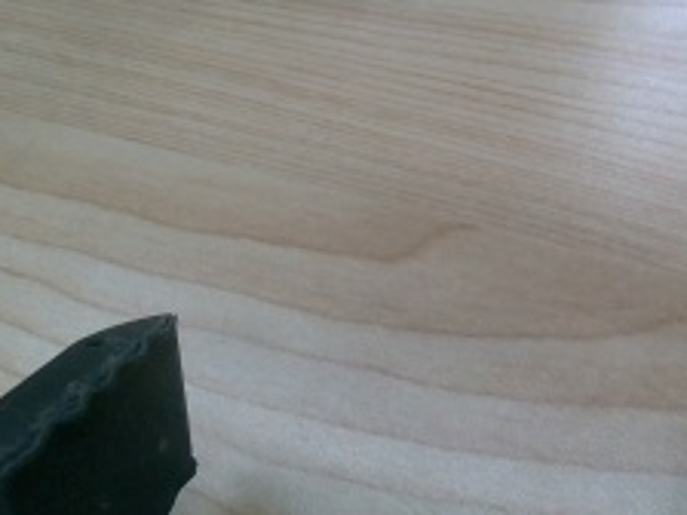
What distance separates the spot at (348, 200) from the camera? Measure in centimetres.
~14.1 centimetres
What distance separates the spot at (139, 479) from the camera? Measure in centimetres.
~7.8 centimetres
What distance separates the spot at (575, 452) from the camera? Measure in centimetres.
~10.3 centimetres
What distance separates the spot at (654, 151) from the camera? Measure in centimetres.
~13.8 centimetres
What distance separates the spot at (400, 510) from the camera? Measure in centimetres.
~10.2 centimetres
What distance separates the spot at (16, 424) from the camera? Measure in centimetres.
~6.5 centimetres
